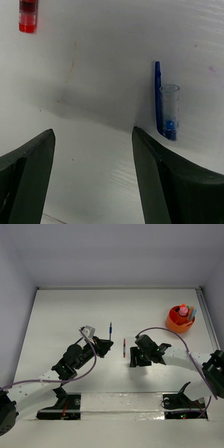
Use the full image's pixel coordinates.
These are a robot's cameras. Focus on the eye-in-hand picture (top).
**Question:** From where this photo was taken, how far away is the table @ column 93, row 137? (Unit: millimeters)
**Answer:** 164 millimeters

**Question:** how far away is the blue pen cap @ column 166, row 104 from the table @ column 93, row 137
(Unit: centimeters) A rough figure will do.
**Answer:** 6 centimeters

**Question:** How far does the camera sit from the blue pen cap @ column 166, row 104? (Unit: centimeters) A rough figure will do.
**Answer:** 13 centimeters

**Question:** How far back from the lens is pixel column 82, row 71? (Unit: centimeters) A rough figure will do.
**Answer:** 14 centimeters

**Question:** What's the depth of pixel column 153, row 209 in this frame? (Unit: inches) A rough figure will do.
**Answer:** 4 inches

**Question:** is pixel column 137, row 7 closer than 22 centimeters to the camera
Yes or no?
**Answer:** yes

